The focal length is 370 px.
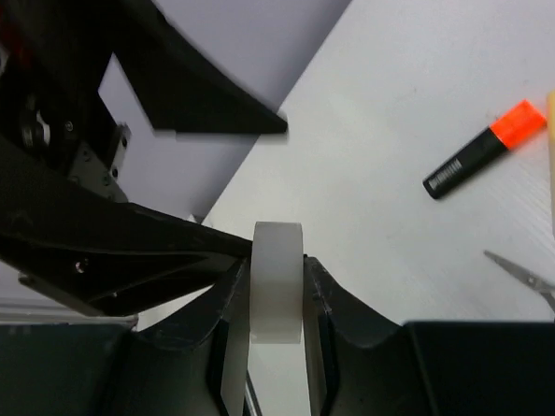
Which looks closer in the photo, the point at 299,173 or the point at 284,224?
the point at 284,224

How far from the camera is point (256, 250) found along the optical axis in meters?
0.14

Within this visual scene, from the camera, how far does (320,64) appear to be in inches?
20.51

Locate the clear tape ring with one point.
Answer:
[277,269]

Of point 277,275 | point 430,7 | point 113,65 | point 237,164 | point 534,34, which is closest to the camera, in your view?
point 277,275

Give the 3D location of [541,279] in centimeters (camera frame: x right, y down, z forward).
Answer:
(19.4, 5.2, 26.7)

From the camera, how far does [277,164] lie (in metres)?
0.55

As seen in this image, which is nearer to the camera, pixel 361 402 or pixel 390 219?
pixel 361 402

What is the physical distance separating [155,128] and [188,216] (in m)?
0.52

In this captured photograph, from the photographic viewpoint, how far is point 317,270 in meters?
0.12

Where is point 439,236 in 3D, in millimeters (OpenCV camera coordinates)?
(147, 26, 333)

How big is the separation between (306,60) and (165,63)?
1.484ft

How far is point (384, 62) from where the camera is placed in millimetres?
431

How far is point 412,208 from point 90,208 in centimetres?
31.4

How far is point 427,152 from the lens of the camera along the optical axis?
0.36 m

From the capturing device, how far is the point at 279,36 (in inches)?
20.98

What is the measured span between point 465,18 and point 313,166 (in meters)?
0.23

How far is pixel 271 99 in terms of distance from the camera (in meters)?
0.59
